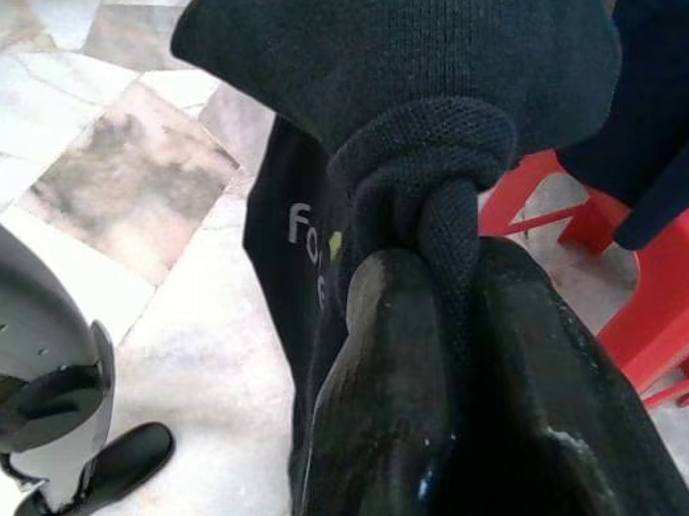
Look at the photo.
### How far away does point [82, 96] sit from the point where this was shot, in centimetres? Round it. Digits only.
103

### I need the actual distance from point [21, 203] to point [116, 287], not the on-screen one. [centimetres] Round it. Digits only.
24

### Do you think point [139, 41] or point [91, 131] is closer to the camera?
point [91, 131]

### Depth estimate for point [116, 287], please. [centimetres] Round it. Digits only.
81

